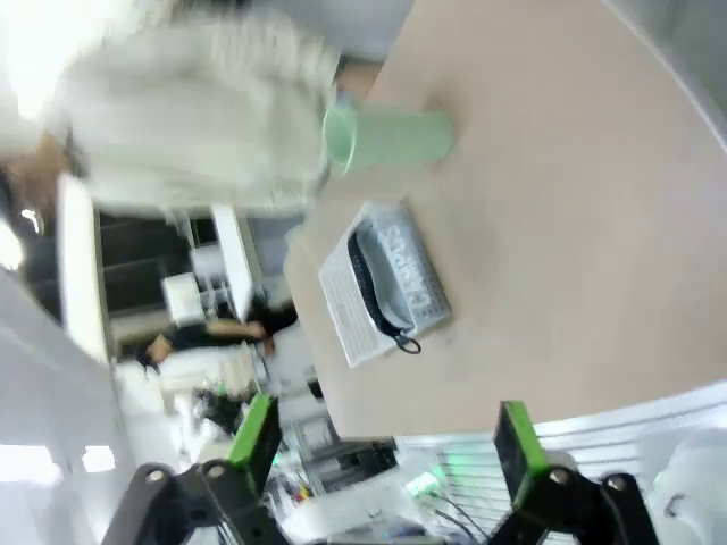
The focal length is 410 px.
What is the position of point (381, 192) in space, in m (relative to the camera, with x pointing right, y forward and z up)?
(0.039, 0.669, 0.153)

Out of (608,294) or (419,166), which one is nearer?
(608,294)

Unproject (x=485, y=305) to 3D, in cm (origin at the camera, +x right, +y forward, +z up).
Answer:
(16.4, 51.3, -2.6)

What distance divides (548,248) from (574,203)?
6.0cm

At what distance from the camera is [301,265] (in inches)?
41.36

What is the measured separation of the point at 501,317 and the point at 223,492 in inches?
18.00

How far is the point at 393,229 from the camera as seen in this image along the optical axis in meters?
0.574

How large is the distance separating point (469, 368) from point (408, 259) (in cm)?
17.6

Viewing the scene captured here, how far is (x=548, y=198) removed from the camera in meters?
0.398

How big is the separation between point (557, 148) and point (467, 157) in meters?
0.132

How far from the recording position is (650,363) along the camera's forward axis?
0.321 m

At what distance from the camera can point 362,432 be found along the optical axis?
3.065 ft

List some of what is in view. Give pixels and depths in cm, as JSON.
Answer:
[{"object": "basket", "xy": [343, 300], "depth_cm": 78.0}]

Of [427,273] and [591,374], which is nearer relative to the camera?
[591,374]

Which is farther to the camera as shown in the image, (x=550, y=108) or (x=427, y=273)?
(x=427, y=273)

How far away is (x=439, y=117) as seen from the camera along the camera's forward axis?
47.9 cm

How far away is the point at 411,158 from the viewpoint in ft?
1.568

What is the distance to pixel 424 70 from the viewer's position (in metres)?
0.512
